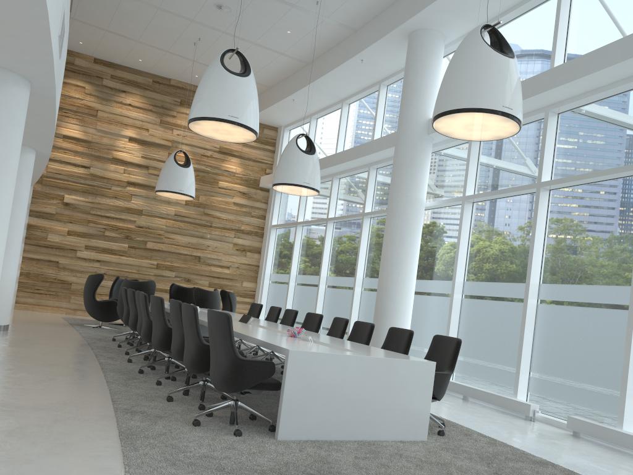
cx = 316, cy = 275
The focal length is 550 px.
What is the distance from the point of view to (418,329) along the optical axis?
9955 mm

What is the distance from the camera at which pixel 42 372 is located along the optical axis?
5980mm

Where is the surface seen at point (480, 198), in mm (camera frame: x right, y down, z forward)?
(2604, -1230, 8732)

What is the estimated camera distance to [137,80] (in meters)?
14.7

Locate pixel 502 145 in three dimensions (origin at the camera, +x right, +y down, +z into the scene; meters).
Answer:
(2.93, -2.05, 8.66)

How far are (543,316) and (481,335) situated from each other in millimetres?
1209

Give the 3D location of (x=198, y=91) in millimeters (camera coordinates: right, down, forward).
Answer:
(-1423, -2215, 6592)

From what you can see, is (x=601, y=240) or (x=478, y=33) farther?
(x=601, y=240)

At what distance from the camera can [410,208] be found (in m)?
9.47

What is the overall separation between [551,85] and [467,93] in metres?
2.73

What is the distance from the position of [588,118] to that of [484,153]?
196 centimetres

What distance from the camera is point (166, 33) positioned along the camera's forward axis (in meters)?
12.3

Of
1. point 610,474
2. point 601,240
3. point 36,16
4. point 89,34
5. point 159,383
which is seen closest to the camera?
point 36,16

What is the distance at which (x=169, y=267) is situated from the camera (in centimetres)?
1506

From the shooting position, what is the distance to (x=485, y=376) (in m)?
8.29

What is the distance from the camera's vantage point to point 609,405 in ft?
20.9

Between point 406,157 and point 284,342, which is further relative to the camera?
point 406,157

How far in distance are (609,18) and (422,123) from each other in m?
3.19

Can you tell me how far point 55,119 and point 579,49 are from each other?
7.20m

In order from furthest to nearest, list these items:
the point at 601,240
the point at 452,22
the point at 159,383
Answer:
the point at 452,22
the point at 601,240
the point at 159,383

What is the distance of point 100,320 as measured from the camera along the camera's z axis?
11.5 metres

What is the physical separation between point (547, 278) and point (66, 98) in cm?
1243
